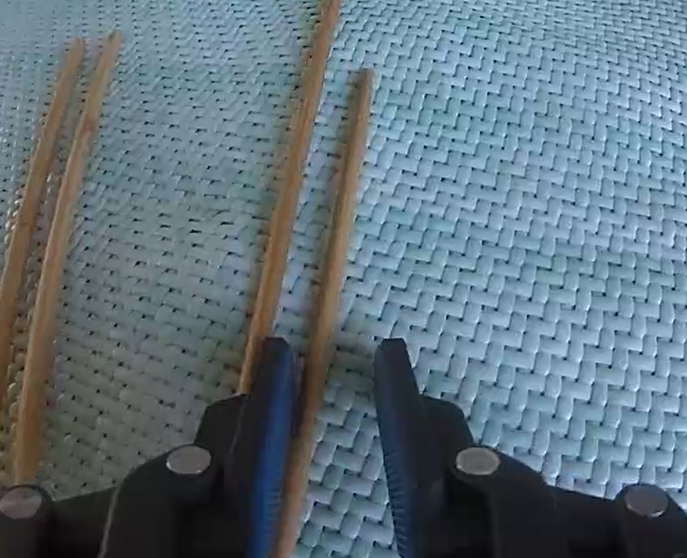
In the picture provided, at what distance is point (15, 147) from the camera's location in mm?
187

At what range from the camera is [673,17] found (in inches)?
6.85

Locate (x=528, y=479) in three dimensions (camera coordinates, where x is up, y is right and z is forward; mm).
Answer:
(-31, 27, 76)

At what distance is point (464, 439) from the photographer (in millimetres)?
90

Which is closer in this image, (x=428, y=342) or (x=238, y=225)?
(x=428, y=342)

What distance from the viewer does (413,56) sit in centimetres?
17.8

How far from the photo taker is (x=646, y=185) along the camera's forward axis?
0.473 feet

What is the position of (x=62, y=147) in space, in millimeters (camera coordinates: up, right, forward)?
(46, -103, 181)

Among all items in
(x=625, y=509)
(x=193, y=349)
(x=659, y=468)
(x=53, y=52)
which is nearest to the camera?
(x=625, y=509)

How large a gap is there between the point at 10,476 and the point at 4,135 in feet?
0.461

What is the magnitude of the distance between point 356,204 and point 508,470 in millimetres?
92

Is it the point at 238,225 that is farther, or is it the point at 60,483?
the point at 238,225

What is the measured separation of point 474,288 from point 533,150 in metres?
0.049

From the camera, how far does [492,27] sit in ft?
0.589

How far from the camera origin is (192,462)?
0.081 metres

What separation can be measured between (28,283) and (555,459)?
0.509 feet

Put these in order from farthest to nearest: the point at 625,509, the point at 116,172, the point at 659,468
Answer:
the point at 116,172
the point at 659,468
the point at 625,509

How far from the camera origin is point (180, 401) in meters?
0.130

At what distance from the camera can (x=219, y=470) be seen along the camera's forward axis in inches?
3.18

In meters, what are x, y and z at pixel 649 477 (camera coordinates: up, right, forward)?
(-0.047, 0.069, 0.108)

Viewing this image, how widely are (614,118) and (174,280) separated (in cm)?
14.1

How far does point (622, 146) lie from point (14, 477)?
0.649ft

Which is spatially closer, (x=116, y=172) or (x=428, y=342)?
(x=428, y=342)
